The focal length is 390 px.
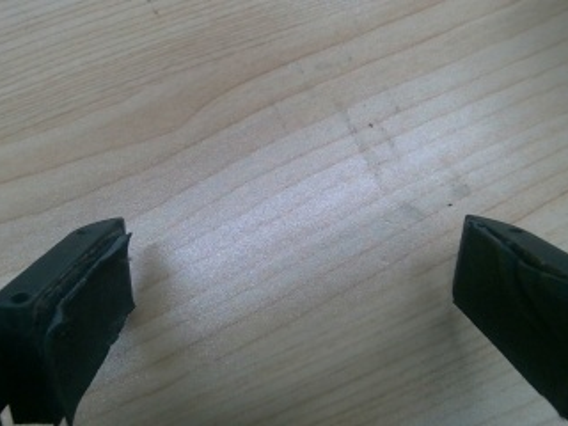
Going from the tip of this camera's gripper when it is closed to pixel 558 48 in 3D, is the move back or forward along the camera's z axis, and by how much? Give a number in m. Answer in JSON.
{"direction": "forward", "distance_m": 0.021}

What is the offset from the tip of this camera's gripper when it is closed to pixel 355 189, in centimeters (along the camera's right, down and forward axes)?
(2.0, -1.4, 0.3)

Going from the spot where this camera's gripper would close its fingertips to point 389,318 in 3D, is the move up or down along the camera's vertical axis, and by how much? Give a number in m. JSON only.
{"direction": "down", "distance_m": 0.022}

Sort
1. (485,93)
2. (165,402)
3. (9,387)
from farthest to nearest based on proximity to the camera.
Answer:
(485,93) → (165,402) → (9,387)

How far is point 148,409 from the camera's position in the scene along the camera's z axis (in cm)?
9.7

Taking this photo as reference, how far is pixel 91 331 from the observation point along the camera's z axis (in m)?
0.069

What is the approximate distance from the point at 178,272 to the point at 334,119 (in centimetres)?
6.6

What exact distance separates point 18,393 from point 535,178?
0.456 feet

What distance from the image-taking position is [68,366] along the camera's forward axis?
62 millimetres

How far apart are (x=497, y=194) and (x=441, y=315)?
0.132ft

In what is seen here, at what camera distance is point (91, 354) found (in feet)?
0.226

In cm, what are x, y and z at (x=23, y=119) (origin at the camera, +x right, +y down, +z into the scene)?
(-8.2, -3.0, 11.4)

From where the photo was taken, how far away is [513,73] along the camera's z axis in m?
0.130

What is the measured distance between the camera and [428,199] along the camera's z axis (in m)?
0.117

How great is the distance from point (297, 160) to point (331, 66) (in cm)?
3.5

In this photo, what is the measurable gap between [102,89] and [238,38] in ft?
0.157

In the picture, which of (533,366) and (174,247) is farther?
(174,247)

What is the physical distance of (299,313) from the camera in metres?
0.106

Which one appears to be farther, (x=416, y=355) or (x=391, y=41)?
(x=391, y=41)

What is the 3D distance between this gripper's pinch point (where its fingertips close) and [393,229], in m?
0.030

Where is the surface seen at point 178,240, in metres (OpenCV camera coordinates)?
(-0.030, 0.008, 0.108)

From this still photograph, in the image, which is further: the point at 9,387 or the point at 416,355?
the point at 416,355

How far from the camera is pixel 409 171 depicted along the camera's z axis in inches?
4.67

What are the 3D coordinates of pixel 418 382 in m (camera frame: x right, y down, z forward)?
(0.035, 0.044, 0.104)

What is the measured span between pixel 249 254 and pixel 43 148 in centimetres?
7.2

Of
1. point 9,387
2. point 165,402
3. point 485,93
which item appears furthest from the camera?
point 485,93

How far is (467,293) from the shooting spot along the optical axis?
0.090 m
